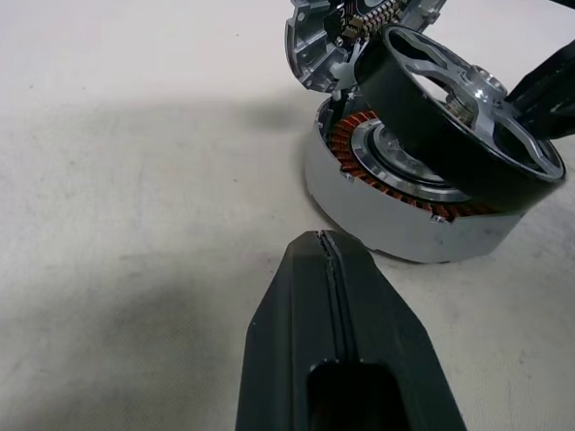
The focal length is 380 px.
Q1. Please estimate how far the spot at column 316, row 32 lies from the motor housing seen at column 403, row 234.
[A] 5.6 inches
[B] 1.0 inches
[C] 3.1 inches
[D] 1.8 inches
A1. C

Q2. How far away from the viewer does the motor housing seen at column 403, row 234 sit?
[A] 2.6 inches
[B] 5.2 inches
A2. B

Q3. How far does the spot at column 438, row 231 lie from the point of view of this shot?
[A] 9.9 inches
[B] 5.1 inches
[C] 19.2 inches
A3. B

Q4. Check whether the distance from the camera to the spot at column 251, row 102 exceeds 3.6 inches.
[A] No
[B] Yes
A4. B

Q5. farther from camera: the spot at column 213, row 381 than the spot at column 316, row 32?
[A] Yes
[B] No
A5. B

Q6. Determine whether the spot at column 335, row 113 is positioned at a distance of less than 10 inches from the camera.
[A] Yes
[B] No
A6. A

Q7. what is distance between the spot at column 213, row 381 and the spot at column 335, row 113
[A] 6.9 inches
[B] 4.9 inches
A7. B

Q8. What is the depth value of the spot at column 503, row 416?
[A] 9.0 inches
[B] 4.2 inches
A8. B

